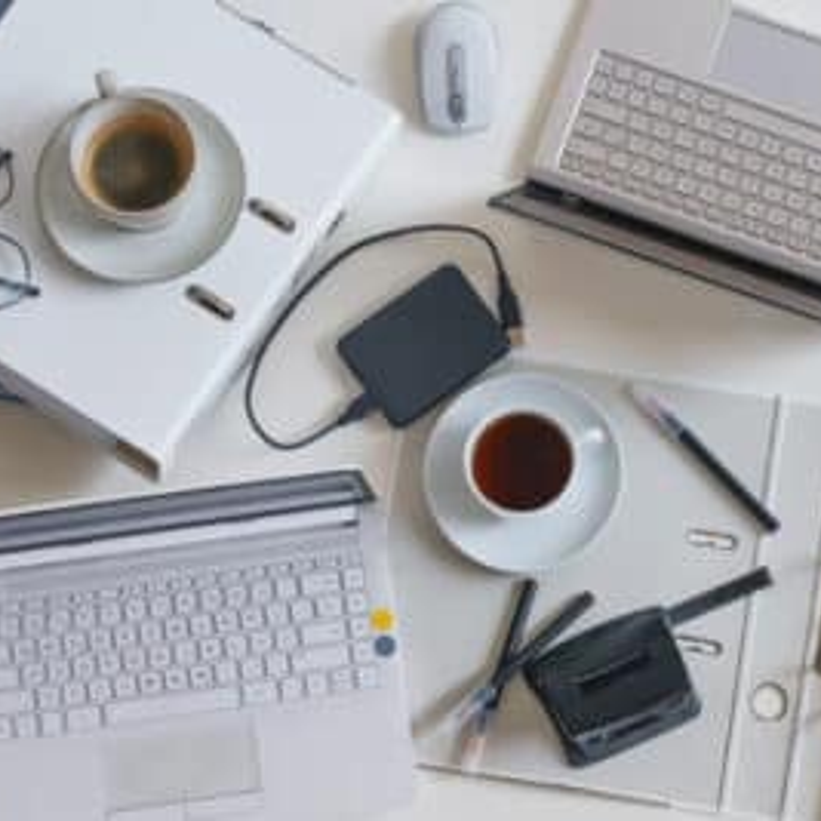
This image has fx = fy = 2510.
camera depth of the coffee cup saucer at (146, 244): 1.8 meters
